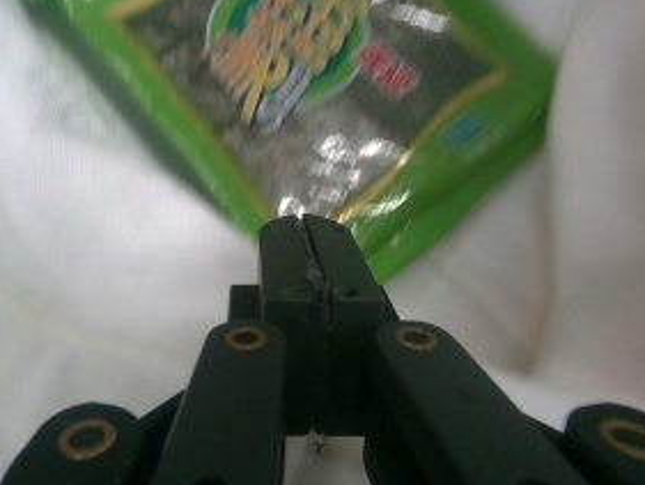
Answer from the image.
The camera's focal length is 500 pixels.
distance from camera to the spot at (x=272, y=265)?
8.7 centimeters

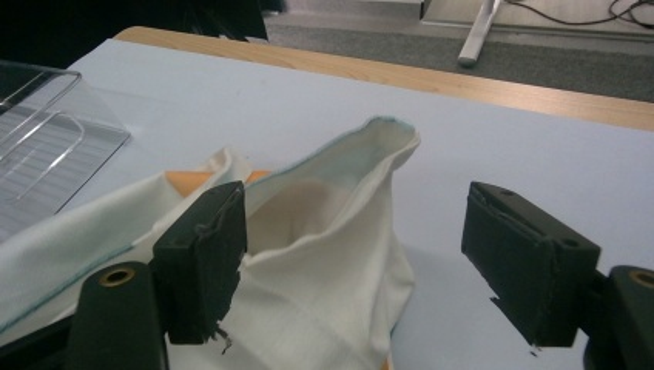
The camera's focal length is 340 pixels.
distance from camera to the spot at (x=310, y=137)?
31.3 centimeters

